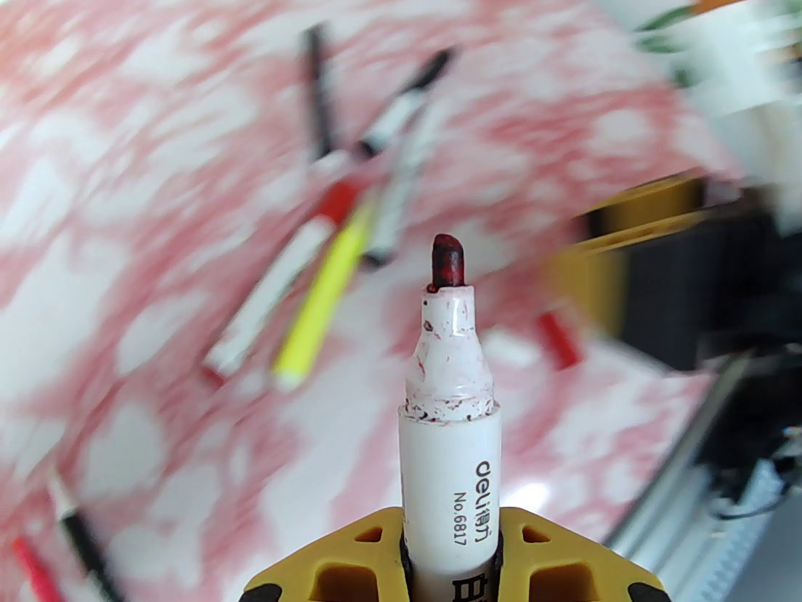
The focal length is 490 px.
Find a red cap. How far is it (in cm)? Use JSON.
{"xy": [560, 340], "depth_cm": 31.4}
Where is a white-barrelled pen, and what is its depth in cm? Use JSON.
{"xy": [450, 418], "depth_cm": 6.8}
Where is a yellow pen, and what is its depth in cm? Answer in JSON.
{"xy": [295, 360], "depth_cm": 23.9}
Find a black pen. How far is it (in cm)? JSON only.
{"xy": [408, 99], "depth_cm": 33.6}
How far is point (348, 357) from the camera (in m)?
0.263
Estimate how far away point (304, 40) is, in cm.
34.4
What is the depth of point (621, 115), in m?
0.455
